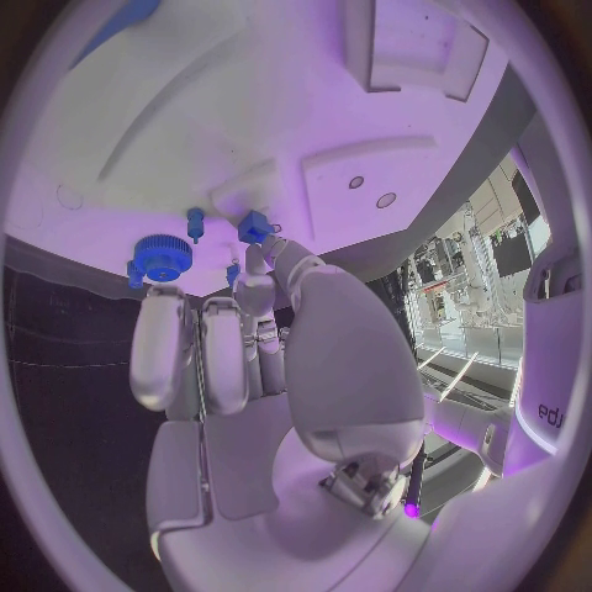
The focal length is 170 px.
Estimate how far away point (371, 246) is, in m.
0.267
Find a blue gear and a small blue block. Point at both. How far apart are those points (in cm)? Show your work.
Blue gear: pixel (162, 258), depth ≈ 12.8 cm
Small blue block: pixel (254, 226), depth ≈ 12.0 cm
Offset across the image ≈ 9.5 cm
Depth offset = 12.8 - 12.0 = 0.8 cm
Distance = √(offset across the image² + depth offset²) = √(9.5² + 0.8²) = 9.5 cm
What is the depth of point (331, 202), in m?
0.133
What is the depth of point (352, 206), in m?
0.142
